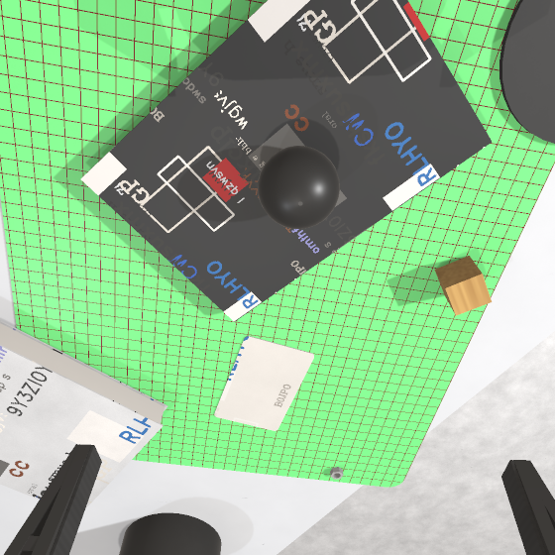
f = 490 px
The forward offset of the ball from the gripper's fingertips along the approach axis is 0.14 m.
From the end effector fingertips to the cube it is 0.21 m.
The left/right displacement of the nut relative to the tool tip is 0.04 m to the right.
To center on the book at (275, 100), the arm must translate left.
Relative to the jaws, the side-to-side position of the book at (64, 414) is 0.17 m to the left.
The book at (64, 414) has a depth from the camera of 0.36 m.
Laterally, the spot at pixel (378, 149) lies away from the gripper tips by 0.04 m to the right.
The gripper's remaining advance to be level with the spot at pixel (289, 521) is 0.14 m.
